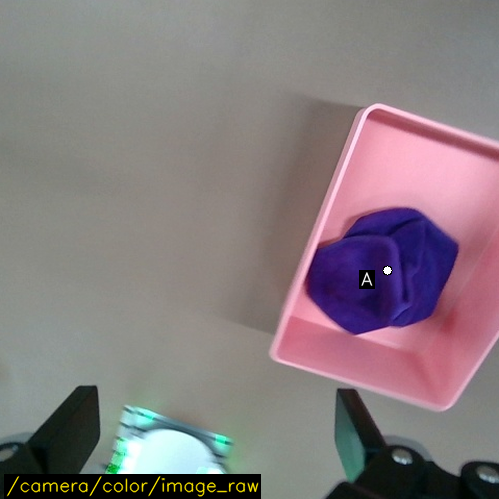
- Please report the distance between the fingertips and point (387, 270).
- about 38.6 cm
